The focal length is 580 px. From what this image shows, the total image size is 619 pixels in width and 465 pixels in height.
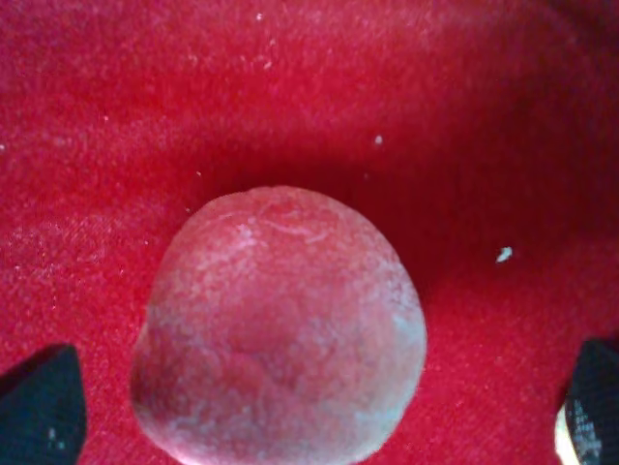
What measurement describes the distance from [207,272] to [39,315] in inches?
3.28

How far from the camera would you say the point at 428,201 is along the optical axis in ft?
0.58

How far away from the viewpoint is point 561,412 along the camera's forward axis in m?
0.20

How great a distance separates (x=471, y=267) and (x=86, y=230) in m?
0.12

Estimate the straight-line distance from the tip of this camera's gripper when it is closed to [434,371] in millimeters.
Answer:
79

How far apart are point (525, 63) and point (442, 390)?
0.10 meters

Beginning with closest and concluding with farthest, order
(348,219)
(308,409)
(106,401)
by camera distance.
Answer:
(308,409) → (348,219) → (106,401)

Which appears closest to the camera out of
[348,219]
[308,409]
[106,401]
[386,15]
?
[308,409]

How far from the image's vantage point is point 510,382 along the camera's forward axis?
19.7cm

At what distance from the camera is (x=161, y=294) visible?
125mm

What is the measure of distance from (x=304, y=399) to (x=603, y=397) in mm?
55

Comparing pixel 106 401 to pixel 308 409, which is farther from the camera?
pixel 106 401

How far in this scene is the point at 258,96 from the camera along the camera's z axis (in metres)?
0.16

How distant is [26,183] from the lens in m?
0.16

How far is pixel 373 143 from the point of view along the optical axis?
0.557ft

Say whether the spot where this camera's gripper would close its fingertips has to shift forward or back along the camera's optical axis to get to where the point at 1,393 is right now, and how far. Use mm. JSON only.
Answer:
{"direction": "back", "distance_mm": 26}

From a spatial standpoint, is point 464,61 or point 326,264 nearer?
point 326,264

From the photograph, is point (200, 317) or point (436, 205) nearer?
point (200, 317)

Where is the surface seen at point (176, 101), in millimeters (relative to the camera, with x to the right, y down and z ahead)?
(-38, -37, 161)

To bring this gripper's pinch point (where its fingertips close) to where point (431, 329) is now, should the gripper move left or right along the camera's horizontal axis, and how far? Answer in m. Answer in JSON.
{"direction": "right", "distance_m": 0.034}

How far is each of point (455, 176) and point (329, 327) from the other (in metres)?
0.08

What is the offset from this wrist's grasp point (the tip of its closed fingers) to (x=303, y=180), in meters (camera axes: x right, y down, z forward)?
(-0.007, -0.046, 0.047)

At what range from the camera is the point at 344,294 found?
11.8 centimetres

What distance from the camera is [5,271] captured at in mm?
169

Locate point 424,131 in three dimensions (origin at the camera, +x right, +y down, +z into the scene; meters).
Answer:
(0.032, -0.030, 0.170)

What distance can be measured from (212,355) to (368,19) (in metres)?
0.10

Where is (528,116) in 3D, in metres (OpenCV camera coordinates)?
(0.062, -0.035, 0.172)
